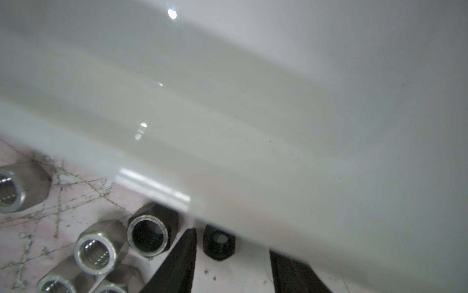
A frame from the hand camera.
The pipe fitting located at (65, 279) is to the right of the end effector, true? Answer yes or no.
no
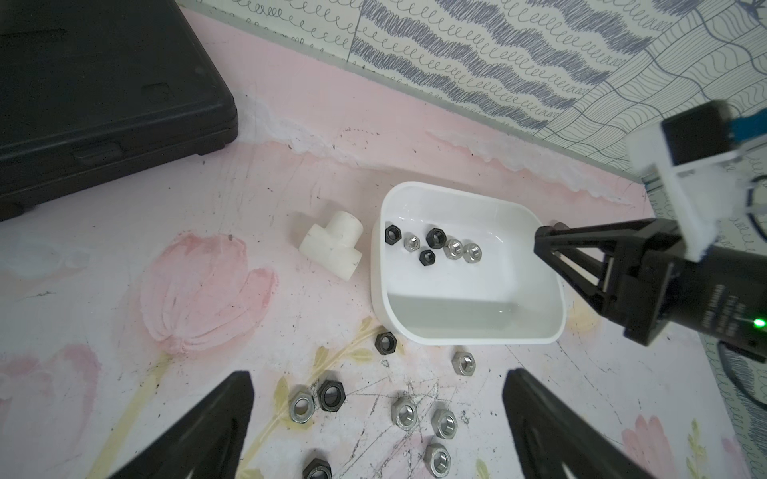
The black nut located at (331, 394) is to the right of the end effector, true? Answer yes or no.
no
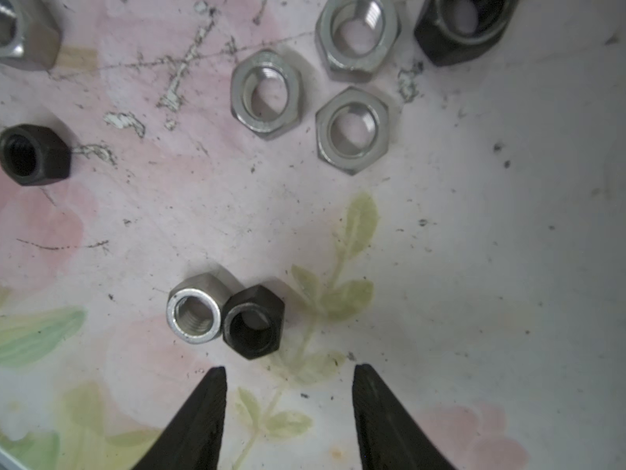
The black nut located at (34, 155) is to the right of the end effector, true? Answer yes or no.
no
